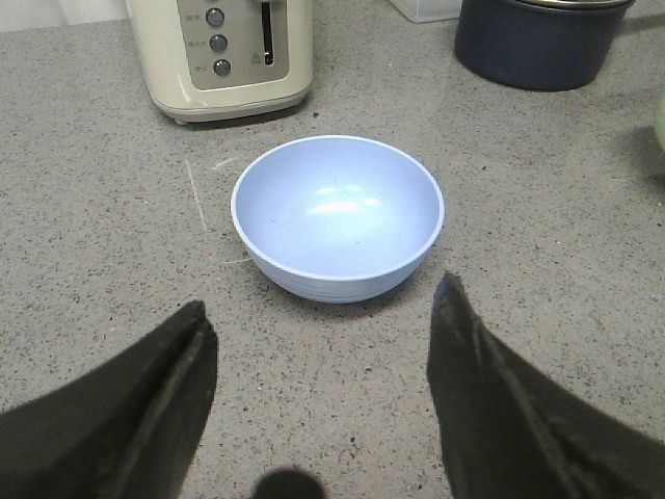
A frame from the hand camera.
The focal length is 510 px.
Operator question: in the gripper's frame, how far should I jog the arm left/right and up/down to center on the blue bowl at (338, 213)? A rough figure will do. In the gripper's own frame, pointing the fingers straight at the blue bowl at (338, 213) calls for a shift of 8mm to the right and 50mm down.
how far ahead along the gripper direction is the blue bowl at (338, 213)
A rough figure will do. The blue bowl at (338, 213) lies ahead of the gripper tips, along the gripper axis, by 258mm.
